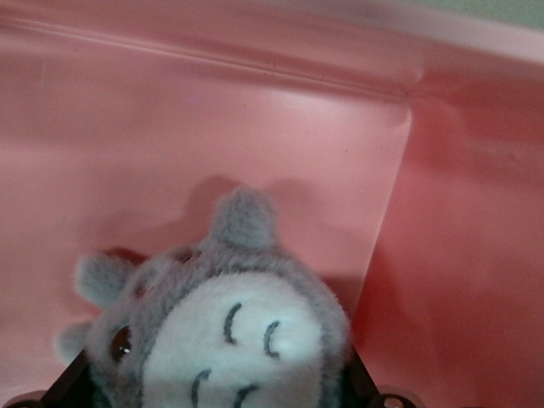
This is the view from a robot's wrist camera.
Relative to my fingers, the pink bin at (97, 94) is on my left.
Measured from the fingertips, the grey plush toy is 49 mm away.
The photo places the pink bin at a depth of 141 mm.
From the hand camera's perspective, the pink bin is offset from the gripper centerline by 100 mm up.
